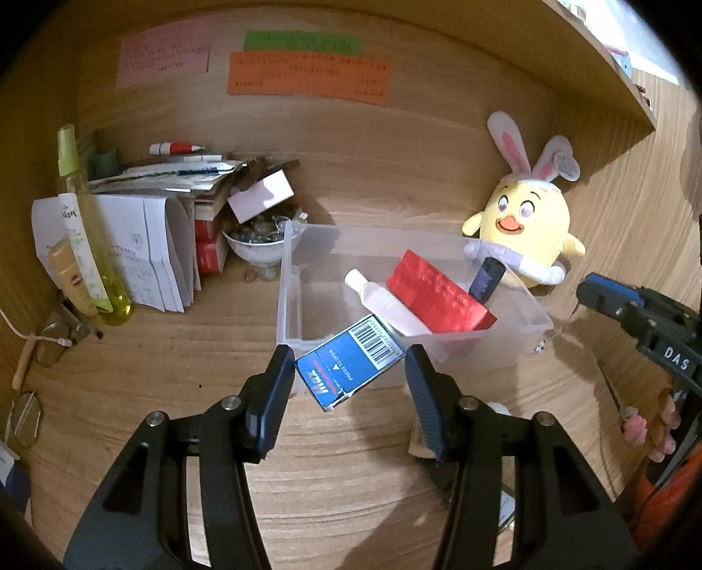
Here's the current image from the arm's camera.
Operator: which one is more distant the red packet near (442, 305) or the barcode near (369, 333)
Robot: red packet
Operator: The barcode near (369, 333) less wide than 40 mm? (yes/no)
Robot: Yes
Operator: For this image, determine the depth of the white bottle near (376, 297). Answer in mm. Leave out the unit.
Robot: 297
Operator: I'd like the real length of the barcode near (369, 333), please. Answer in mm. Leave out the unit.
Robot: 25
